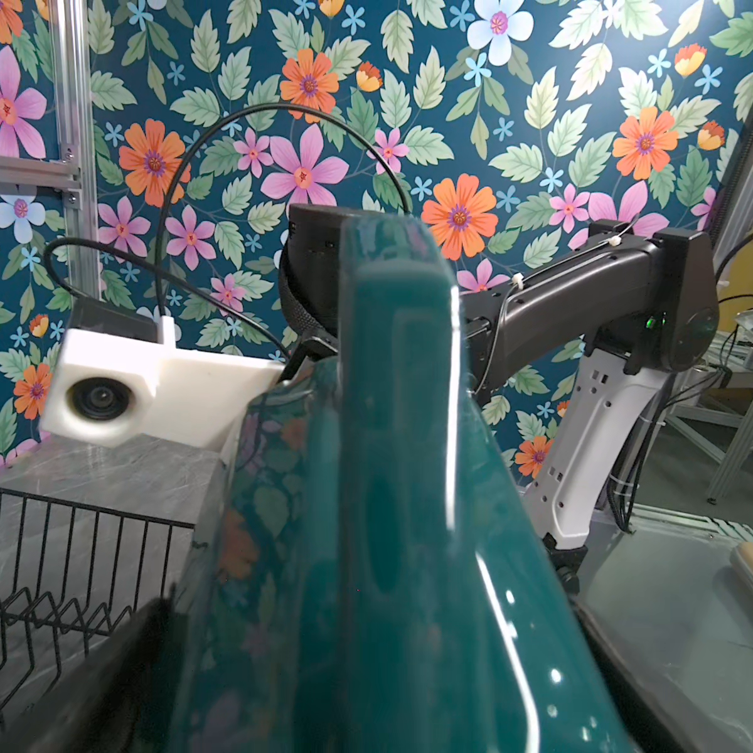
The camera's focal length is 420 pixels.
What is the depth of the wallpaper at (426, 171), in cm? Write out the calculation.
Physical size ≈ 97.4 cm
Edges: (99, 171), (724, 171)
Size in pixels = 724 − 99 = 625 px
Depth = focal length × physical size ÷ size in pixels = 420 × 97.4 ÷ 625 = 65.5 cm
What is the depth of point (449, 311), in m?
0.055
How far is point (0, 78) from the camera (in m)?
0.547
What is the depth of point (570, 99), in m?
0.609
